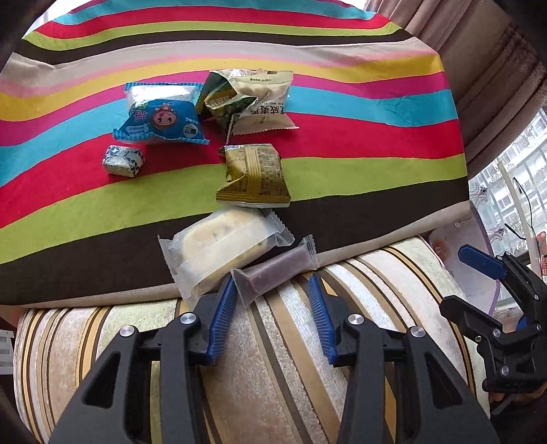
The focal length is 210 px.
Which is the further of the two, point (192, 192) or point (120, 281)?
point (192, 192)

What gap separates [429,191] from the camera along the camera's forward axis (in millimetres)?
235

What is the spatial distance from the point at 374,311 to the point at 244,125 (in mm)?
182

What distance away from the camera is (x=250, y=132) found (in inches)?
7.17

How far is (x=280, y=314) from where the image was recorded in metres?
0.114

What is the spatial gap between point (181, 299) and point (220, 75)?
0.607ft

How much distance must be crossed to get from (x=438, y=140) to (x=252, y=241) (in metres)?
0.393

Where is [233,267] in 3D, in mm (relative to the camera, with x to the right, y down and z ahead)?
(-23, 23, 117)

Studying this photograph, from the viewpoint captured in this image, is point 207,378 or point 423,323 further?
point 423,323

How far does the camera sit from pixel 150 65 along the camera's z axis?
0.200m

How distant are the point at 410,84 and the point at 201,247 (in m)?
0.449

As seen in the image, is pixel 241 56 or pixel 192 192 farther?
pixel 241 56

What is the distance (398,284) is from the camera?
0.432ft

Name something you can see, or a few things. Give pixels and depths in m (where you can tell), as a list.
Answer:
- crumpled green wrapper (226,102): 0.150 m
- blue packet (161,116): 0.128 m
- clear wrapper (277,272)
- small white-and-blue candy (123,161): 0.128 m
- olive packet (253,174): 0.136 m
- clear-wrapped pastry (219,253)

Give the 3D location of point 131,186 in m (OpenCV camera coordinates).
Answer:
(-0.114, -0.032, 0.138)

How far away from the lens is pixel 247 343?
95 millimetres

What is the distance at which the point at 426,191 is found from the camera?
23.1 centimetres

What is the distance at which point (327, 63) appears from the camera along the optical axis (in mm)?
301
